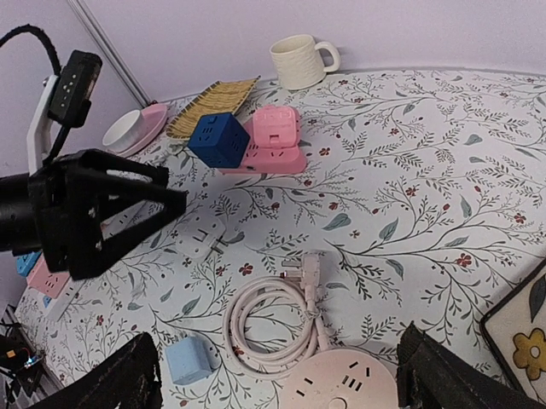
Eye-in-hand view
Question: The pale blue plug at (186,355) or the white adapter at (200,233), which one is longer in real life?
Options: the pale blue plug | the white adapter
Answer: the white adapter

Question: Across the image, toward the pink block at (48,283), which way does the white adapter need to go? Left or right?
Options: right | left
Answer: left

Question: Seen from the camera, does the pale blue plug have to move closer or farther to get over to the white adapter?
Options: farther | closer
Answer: farther

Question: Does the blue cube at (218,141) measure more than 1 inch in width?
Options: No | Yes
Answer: Yes

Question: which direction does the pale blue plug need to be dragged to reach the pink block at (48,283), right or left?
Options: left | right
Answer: left

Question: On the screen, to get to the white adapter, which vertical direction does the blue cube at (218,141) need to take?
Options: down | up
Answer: down

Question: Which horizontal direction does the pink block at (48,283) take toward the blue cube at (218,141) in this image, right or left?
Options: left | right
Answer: right

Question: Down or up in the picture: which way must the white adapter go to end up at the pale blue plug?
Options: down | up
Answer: down

